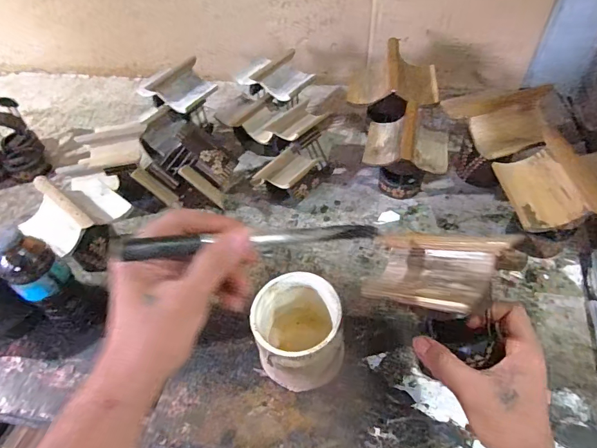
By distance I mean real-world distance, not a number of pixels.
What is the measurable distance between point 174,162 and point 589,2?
75.6 cm

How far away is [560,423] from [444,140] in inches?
15.55

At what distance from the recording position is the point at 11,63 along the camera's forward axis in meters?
0.983

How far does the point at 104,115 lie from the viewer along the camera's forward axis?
85.4cm

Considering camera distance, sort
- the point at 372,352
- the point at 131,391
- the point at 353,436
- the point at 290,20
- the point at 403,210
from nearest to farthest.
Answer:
the point at 131,391, the point at 353,436, the point at 372,352, the point at 403,210, the point at 290,20

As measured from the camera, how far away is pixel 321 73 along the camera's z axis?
86.3cm

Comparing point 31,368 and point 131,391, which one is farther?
point 31,368

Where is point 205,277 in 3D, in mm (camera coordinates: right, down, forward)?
(-64, 37, 273)

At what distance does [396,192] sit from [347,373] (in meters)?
0.301

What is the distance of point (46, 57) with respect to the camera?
0.968 meters

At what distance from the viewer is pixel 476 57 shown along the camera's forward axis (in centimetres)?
78.5

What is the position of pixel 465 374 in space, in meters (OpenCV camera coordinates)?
(0.134, 0.120, 0.311)

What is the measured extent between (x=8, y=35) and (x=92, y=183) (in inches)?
25.23

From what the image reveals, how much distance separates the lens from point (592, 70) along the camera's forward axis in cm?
71.0

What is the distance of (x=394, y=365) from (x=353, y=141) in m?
0.432

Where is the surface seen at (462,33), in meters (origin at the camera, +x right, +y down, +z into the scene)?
(0.318, -0.370, 0.760)

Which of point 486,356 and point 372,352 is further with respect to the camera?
point 372,352

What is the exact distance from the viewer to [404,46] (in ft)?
2.599

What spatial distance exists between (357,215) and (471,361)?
339 millimetres

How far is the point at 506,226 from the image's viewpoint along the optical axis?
1.982 feet

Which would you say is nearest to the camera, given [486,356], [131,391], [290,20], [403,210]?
[131,391]

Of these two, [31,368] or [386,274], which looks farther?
[31,368]

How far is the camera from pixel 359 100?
67.1 cm
